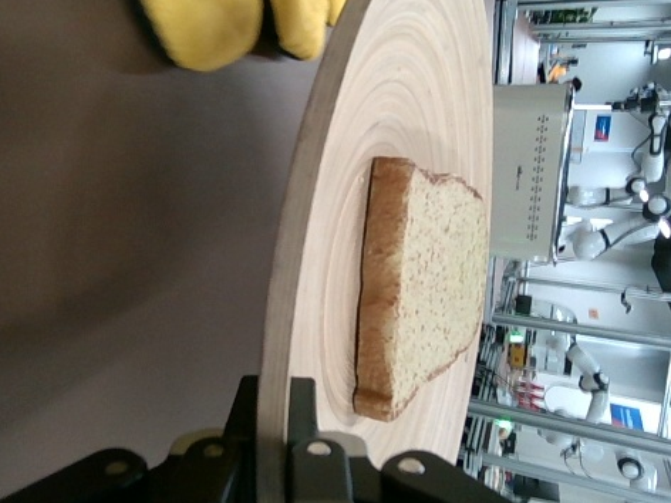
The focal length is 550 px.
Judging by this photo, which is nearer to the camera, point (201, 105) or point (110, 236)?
point (110, 236)

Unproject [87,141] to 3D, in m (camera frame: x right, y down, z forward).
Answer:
(-0.090, -0.040, 0.195)

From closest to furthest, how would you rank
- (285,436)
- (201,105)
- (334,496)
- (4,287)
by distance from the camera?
(334,496) → (285,436) → (4,287) → (201,105)

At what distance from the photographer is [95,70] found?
194mm

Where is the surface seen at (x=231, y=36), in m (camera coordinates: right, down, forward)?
(-0.048, -0.099, 0.246)

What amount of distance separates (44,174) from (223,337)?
0.485 ft

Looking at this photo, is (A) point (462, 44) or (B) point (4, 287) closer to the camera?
(B) point (4, 287)

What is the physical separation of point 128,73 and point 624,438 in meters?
1.59

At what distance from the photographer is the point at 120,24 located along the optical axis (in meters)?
0.20

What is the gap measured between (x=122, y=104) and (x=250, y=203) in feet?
0.38

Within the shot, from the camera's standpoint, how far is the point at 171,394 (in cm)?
26.3

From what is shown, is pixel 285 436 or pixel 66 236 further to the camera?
pixel 66 236

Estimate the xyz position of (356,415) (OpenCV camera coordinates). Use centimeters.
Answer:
(0.8, 6.5, 22.2)

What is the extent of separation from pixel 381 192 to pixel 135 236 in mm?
103

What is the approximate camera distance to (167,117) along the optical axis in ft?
0.77

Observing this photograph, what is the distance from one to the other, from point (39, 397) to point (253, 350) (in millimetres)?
159

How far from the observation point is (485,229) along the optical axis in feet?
1.03

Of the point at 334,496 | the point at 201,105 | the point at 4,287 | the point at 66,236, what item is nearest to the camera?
the point at 334,496

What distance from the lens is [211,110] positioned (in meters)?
0.27

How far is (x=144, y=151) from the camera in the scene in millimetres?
224

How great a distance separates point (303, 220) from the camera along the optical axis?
12.7 centimetres

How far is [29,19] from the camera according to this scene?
166 millimetres

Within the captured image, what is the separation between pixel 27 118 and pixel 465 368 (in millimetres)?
261
